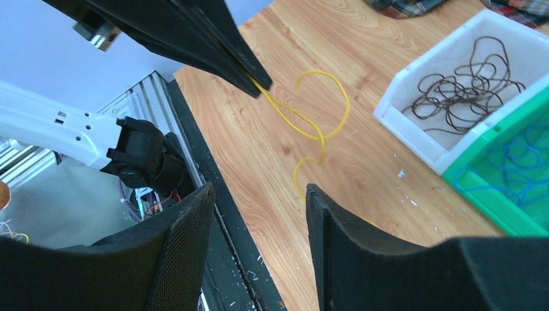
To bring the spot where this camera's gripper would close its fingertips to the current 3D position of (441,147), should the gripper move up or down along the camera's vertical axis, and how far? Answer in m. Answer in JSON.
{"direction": "up", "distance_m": 0.027}

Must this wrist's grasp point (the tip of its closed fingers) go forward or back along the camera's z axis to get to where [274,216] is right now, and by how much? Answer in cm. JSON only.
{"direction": "forward", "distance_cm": 26.5}

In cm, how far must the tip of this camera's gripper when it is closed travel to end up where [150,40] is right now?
10.4

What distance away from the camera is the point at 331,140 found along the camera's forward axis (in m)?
0.434

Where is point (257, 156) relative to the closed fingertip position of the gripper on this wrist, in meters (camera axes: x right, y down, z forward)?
(-0.017, -0.015, 0.319)

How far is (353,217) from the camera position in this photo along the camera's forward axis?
3.77 inches

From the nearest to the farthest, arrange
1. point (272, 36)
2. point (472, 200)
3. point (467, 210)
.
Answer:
point (472, 200), point (467, 210), point (272, 36)

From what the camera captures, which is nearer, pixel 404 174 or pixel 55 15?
pixel 404 174

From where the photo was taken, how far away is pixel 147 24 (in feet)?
0.371

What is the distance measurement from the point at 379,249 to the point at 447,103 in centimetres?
40.2

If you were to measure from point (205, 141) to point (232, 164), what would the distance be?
82mm

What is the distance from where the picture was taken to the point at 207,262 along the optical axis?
1.374 feet

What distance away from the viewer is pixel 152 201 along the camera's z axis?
1.663ft

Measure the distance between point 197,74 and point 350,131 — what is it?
14.49 inches

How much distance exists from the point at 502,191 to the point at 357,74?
0.262 metres

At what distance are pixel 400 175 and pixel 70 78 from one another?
0.678 meters

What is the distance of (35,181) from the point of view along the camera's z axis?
2.133ft

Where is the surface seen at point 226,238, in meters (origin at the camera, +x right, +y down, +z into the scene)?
(-0.070, 0.132, 0.432)

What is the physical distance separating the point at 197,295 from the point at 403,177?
0.333 m

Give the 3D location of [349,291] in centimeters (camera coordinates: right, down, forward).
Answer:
(1.9, 3.4, 6.9)

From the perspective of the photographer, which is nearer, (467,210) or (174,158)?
(467,210)

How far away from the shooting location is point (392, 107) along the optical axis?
0.372m

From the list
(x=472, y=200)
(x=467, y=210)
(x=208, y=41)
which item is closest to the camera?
(x=208, y=41)

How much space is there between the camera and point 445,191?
0.349 metres

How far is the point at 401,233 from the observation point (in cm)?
34.7

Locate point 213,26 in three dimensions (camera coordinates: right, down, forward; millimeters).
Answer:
(-28, -60, 131)

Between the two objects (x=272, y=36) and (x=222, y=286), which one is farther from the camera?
(x=272, y=36)
